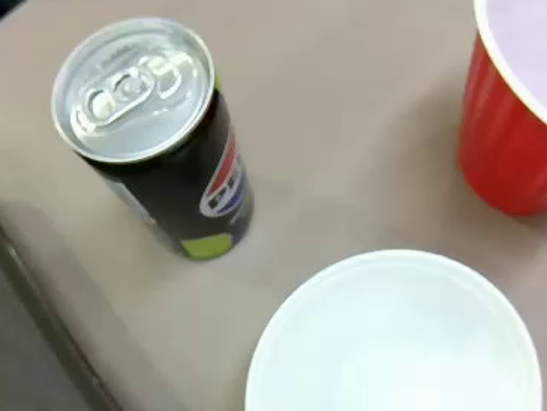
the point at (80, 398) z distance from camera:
0.22 meters
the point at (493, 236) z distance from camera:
0.27 meters
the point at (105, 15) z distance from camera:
0.30 meters
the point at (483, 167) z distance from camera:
0.25 meters
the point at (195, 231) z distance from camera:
0.22 meters
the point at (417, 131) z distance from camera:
0.29 meters
